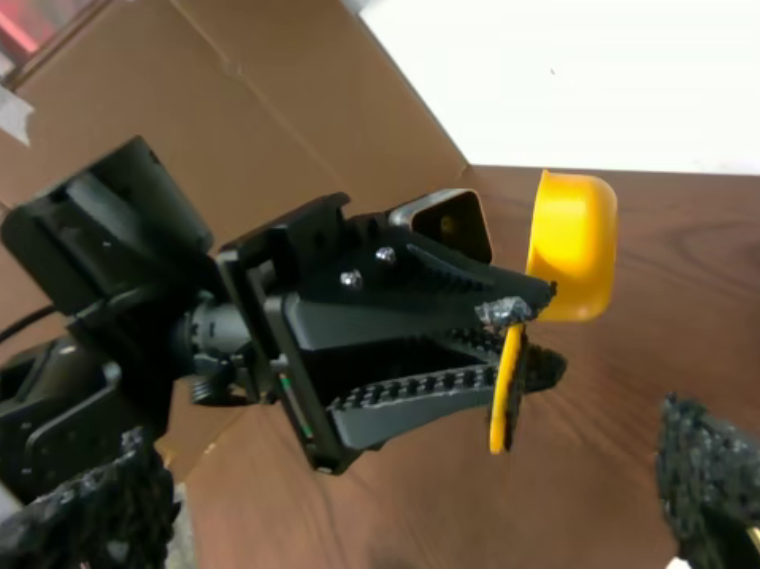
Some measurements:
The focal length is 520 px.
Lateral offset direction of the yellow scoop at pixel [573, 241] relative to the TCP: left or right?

right

